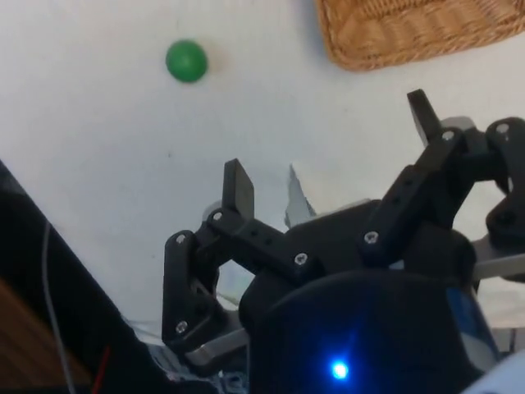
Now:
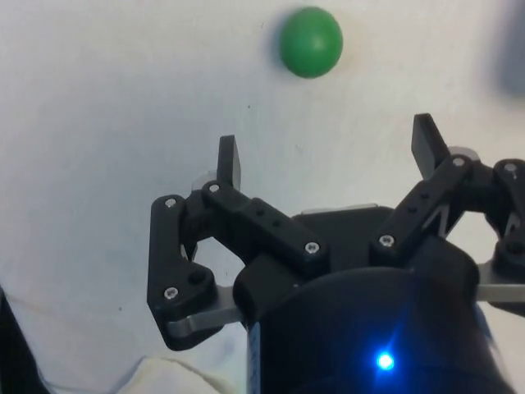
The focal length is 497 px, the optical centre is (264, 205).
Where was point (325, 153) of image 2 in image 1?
[236, 122]
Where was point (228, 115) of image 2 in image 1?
[164, 112]
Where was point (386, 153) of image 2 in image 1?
[276, 113]
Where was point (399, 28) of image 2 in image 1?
[243, 32]
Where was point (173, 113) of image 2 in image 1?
[131, 120]
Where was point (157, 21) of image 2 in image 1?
[100, 67]
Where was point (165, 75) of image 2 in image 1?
[117, 98]
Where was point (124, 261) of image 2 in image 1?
[142, 224]
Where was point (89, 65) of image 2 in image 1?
[73, 103]
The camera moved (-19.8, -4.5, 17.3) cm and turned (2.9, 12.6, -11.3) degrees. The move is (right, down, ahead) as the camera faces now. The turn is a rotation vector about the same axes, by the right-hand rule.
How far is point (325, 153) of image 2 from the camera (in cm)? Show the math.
In image 1: (236, 122)
Lens distortion: small
Corrected for the turn = (236, 122) rotated by (-2.9, -12.6, 11.3) degrees = (140, 130)
Parallax in x = 140 - 325 = -185 px
Pixels from centre = 140 - 264 = -124 px
Depth = (focal length * move right - pixels from centre * move ahead) / parallax = (497 * (-19.8) - (-124) * 17.3) / (-185) = (-9840.6 - (-2145.2)) / (-185) = -7695.4 / (-185) = 41.6 cm
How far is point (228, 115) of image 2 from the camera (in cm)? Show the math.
In image 1: (164, 112)
Lens distortion: small
Corrected for the turn = (164, 112) rotated by (-2.9, -12.6, 11.3) degrees = (65, 102)
Parallax in x = 65 - 228 = -163 px
Pixels from centre = 65 - 264 = -199 px
Depth = (focal length * move right - pixels from centre * move ahead) / parallax = (497 * (-19.8) - (-199) * 17.3) / (-163) = (-9840.6 - (-3442.7)) / (-163) = -6397.9 / (-163) = 39.3 cm
